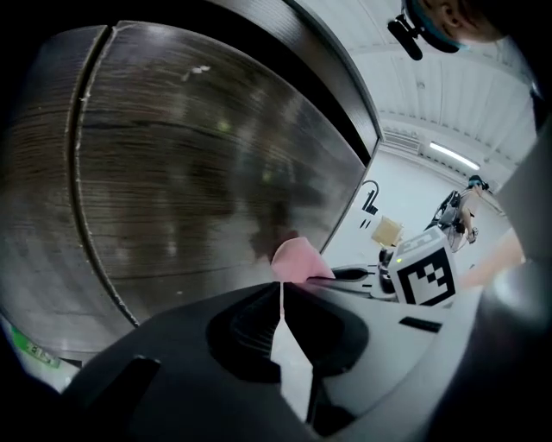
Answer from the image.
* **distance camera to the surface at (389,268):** 100mm
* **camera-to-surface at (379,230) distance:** 2944mm
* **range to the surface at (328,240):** 302mm
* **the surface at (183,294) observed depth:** 130mm
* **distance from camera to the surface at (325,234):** 272mm
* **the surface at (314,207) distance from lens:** 192mm
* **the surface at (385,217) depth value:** 2845mm
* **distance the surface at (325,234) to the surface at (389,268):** 173mm
